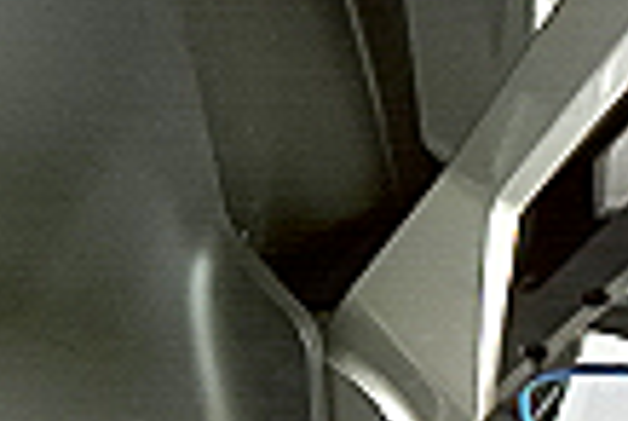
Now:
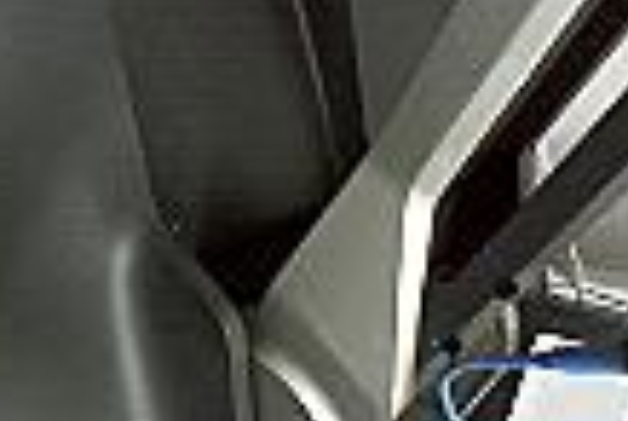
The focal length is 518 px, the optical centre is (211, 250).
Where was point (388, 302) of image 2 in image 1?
[471, 311]
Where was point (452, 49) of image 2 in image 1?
[544, 63]
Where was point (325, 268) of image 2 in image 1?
[404, 277]
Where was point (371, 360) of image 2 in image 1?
[453, 367]
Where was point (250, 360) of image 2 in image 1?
[325, 366]
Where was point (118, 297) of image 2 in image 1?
[196, 305]
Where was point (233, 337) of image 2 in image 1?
[308, 342]
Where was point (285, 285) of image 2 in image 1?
[361, 293]
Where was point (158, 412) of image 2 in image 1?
[234, 418]
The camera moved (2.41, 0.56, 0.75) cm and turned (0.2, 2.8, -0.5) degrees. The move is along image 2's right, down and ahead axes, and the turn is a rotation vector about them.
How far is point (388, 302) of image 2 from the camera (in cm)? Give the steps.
In image 1: (471, 311)
Lens distortion: small
Corrected for the turn = (471, 311) rotated by (-0.2, -2.8, 0.5) degrees = (440, 314)
Shift in x = 440 - 388 = 52 px
Pixels from centre = 440 - 211 = 229 px
Depth = (focal length · move right - pixels from centre · move ahead) / shift = (518 · 2.41 - 229 · 0.75) / 52 = (1248.38 - 171.75) / 52 = 1076.63 / 52 = 20.7 cm
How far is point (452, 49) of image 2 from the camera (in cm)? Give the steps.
In image 1: (544, 63)
Lens distortion: small
Corrected for the turn = (544, 63) rotated by (-0.2, -2.8, 0.5) degrees = (510, 73)
Shift in x = 510 - 452 = 58 px
Pixels from centre = 510 - 211 = 299 px
Depth = (focal length · move right - pixels from centre · move ahead) / shift = (518 · 2.41 - 299 · 0.75) / 58 = (1248.38 - 224.25) / 58 = 1024.13 / 58 = 17.7 cm
